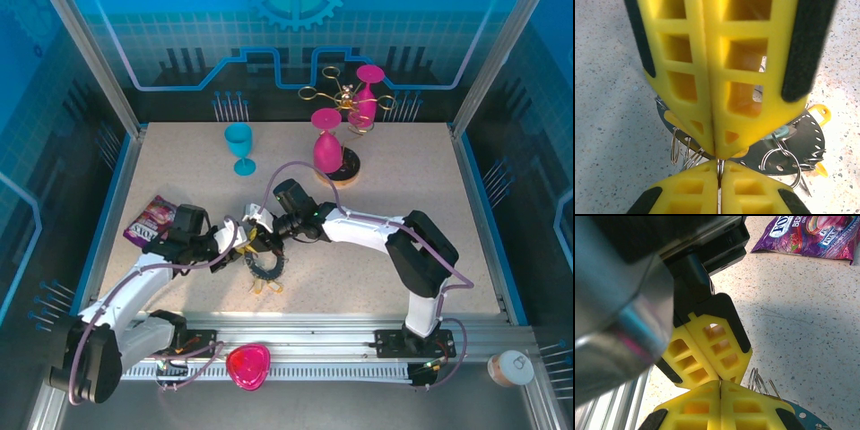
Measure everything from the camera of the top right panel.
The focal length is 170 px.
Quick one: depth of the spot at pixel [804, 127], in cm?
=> 18.4 centimetres.
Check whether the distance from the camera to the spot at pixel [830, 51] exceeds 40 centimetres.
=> No.
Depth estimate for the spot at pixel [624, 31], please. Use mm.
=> 254 millimetres.
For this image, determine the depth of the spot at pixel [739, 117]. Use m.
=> 0.048 metres.
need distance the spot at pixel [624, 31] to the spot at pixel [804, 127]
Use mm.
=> 275 millimetres.
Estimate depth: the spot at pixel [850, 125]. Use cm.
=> 18.4 centimetres.
